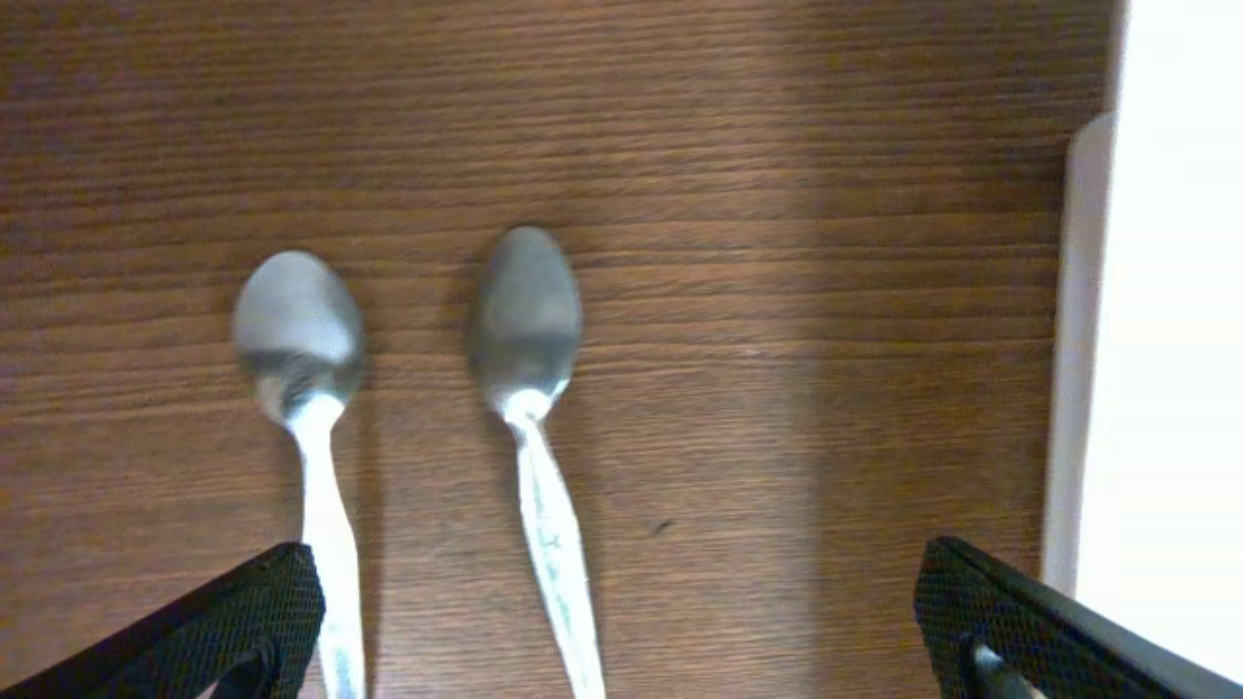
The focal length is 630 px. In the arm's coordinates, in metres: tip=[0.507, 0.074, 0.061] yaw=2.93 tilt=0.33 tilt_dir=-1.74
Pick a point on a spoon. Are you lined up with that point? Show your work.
Spoon: pixel (296, 313)
Where the gripper would land: (623, 452)
Error right in the picture ≈ -0.075 m
Error up in the picture ≈ 0.035 m
Picture right, in the arm's axes = (cos(yaw), sin(yaw)) = (cos(2.93), sin(2.93)) = (-0.978, 0.210)
Picture up, in the arm's axes = (-sin(yaw), cos(yaw)) = (-0.210, -0.978)
Move = error right × picture right + error up × picture up = -0.075 × (-0.978, 0.210) + 0.035 × (-0.210, -0.978) = (0.066, -0.050) m
New position = tip + move = (0.507, 0.074) + (0.066, -0.050) = (0.573, 0.024) m
Length of the move = √(0.066² + (-0.050)²) = 0.083 m
Lined up (within 0.02 m)? 0.083 ≥ 0.02, so no
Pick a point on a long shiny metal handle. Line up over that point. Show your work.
Long shiny metal handle: pixel (550, 523)
Where the gripper would land: (623, 452)
Error right in the picture ≈ -0.017 m
Error up in the picture ≈ -0.015 m
Picture right, in the arm's axes = (cos(yaw), sin(yaw)) = (cos(2.93), sin(2.93)) = (-0.978, 0.210)
Picture up, in the arm's axes = (-sin(yaw), cos(yaw)) = (-0.210, -0.978)
Move = error right × picture right + error up × picture up = -0.017 × (-0.978, 0.210) + (-0.015) × (-0.210, -0.978) = (0.020, 0.011) m
New position = tip + move = (0.507, 0.074) + (0.020, 0.011) = (0.527, 0.085) m
Length of the move = √(0.020² + 0.011²) = 0.023 m
Lined up already (within 0.02 m)? 0.023 ≥ 0.02, so no
